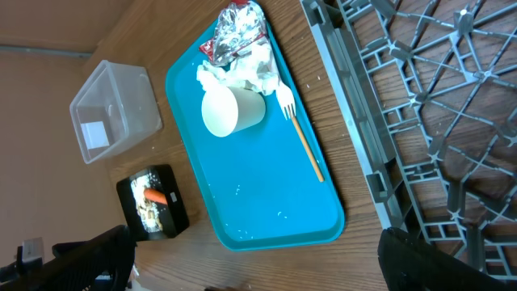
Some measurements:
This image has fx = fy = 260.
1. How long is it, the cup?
Along its longest axis, the cup measures 0.099 m.
